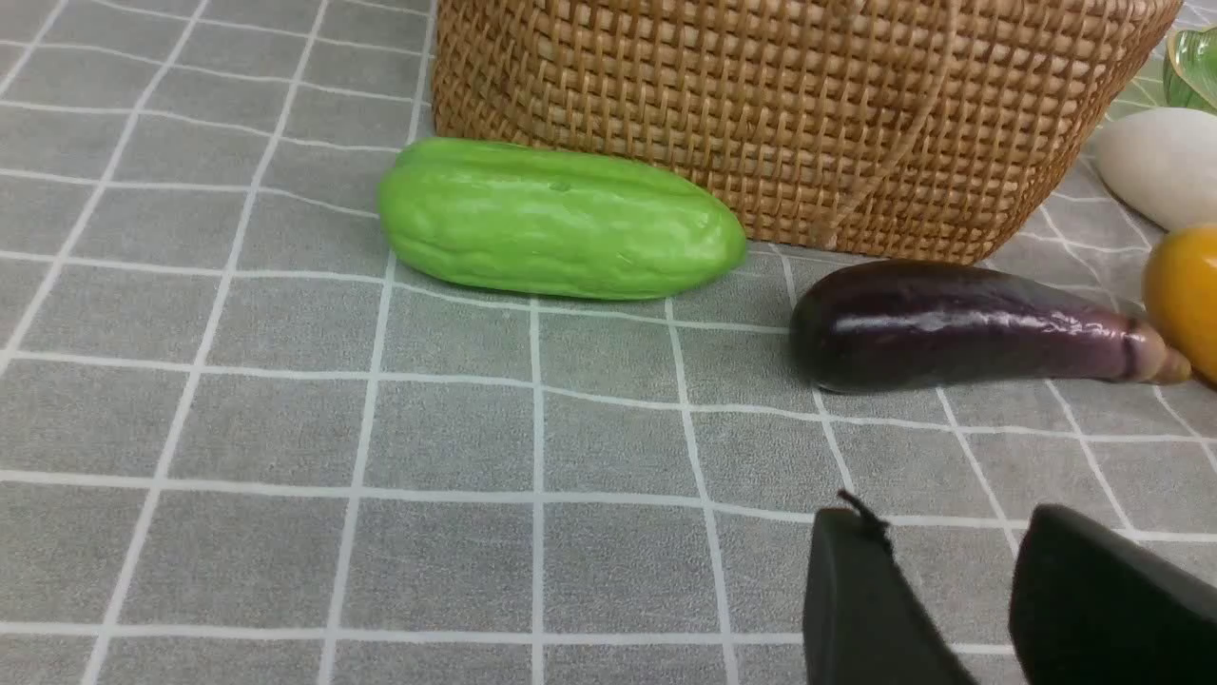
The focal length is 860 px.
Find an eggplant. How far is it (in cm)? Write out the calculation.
Location: (959, 324)
Opposite edges: (975, 267), (980, 381)
Span in pixels = √((980 − 975)² + (381 − 267)²) = 114 px
Actual span ≈ 3.9 cm
Depth = focal length × actual span / span in pixels = 860 × 3.9 / 114 = 29.4 cm
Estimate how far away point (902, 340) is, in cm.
27.5
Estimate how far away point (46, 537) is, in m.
0.202
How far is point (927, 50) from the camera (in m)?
0.276
